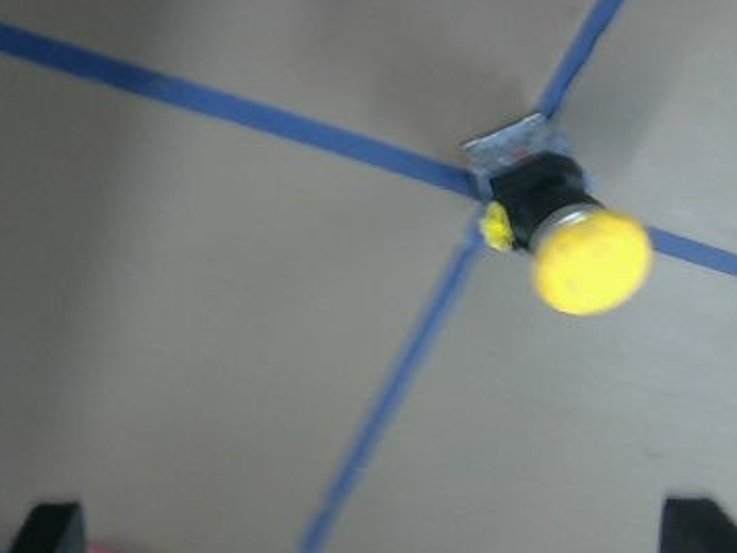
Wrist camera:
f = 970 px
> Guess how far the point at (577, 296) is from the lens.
Looks like 316 millimeters.
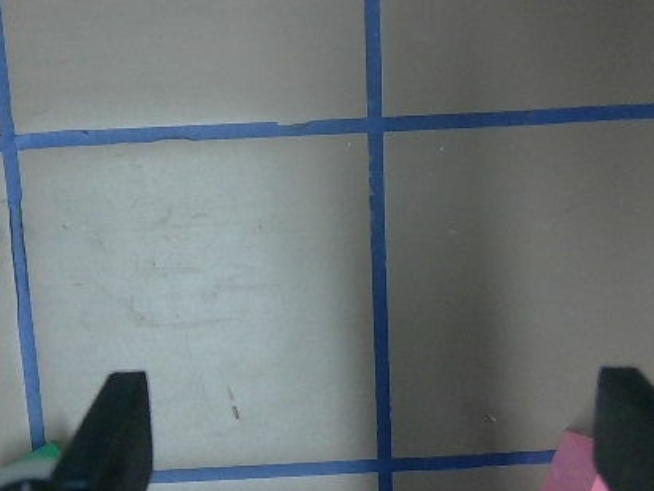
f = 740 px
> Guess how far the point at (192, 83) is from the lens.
Looks like 471 millimeters.
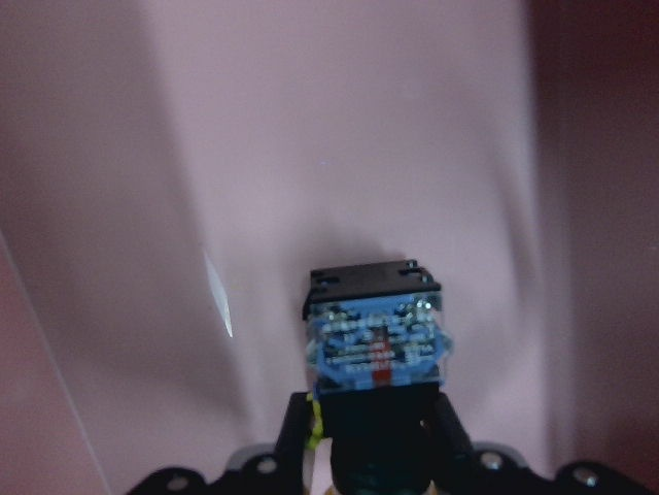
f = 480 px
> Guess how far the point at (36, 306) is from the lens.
Looks like 144 millimeters.
